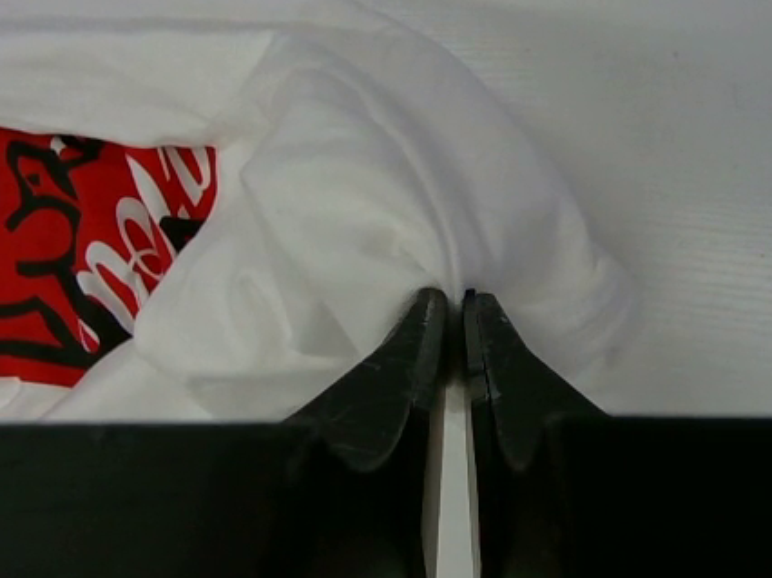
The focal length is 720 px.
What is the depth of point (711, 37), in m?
0.285
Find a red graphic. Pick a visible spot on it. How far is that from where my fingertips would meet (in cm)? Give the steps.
Where the fingertips would meet: at (454, 307), depth ≈ 14.9 cm
Red graphic: at (35, 240), depth ≈ 32.3 cm
Forward = object depth − fingertip depth = 32.3 − 14.9 = 17.4 cm
Right of the fingertips ≈ -19.1 cm
Down from the fingertips ≈ -0.6 cm
Distance = √(forward² + right² + down²) = √(17.4² + (-19.1)² + (-0.6)²) = 25.8 cm
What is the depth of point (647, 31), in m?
0.289
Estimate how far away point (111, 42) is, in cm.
31.2
